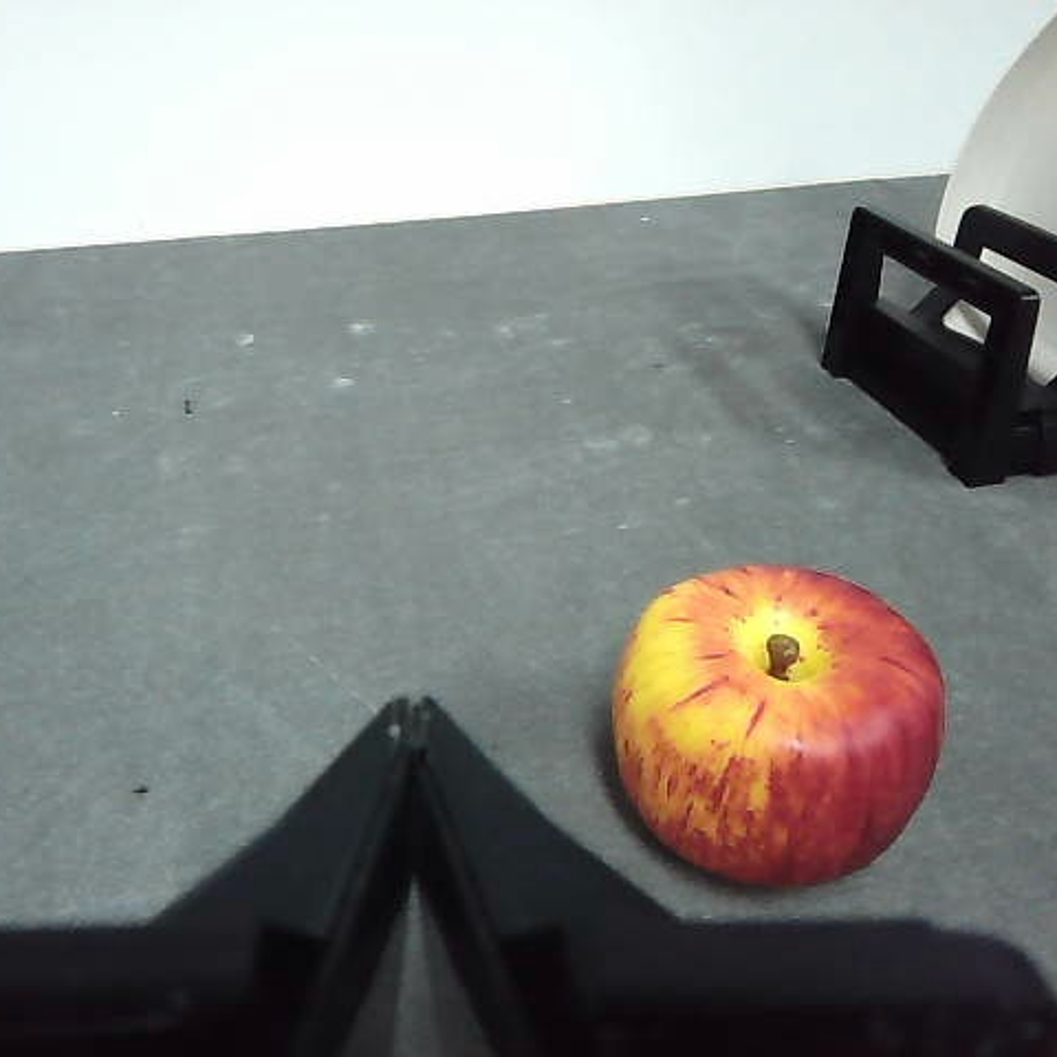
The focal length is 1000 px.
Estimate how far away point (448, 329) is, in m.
0.543
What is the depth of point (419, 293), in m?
0.590
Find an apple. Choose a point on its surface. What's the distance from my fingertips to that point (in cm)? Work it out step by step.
Where the fingertips would meet: pixel (418, 770), depth: about 12.3 cm
Apple: pixel (780, 723), depth: about 21.1 cm
Forward = object depth - fingertip depth = 21.1 - 12.3 = 8.8 cm
Right of the fingertips: about 7.7 cm
Down from the fingertips: about 1.1 cm
Distance = sqrt(forward^2 + right^2 + down^2) = sqrt(8.8^2 + 7.7^2 + 1.1^2) = 11.7 cm
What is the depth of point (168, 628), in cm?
33.6
